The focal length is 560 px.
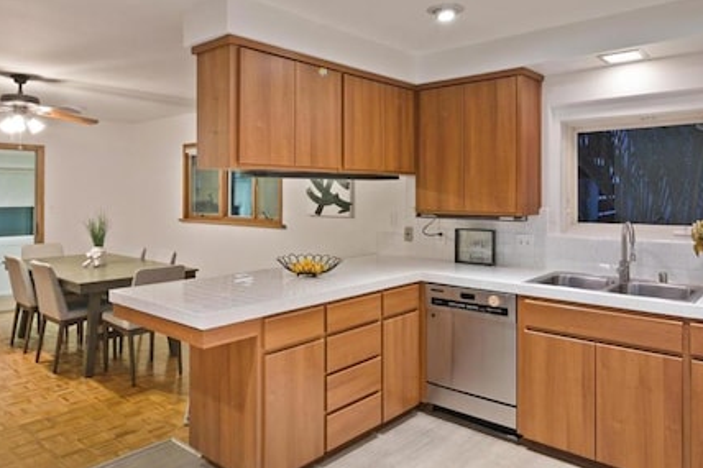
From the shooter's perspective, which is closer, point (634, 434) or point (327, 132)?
point (634, 434)

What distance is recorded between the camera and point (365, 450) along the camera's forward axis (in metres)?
2.95

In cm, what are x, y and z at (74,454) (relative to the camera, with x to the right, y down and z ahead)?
(-148, 118, 295)

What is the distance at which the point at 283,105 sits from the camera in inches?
118

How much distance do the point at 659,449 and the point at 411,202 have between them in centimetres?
226

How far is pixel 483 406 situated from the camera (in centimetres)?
317

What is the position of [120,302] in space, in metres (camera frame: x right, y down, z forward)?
(-1.07, 0.32, 2.60)

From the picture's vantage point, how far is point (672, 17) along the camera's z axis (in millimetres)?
2834

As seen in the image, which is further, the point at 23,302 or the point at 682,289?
the point at 23,302

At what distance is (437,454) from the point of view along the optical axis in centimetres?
291

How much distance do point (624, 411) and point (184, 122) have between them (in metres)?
5.62

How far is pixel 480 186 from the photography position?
353 centimetres

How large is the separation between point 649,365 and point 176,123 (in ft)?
19.0

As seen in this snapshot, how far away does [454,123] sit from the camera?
3683mm

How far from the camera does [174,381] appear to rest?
4.14 m

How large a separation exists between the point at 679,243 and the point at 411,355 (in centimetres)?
160

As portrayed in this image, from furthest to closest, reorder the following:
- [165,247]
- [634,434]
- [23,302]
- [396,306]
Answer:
[165,247] → [23,302] → [396,306] → [634,434]

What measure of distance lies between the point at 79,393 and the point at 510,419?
9.45 ft

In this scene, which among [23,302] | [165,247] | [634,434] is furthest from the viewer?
[165,247]

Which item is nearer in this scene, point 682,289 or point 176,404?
point 682,289

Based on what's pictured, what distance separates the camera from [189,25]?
295cm

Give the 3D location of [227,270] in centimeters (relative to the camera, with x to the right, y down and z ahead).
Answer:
(-135, 40, 612)

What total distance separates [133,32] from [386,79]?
5.08ft
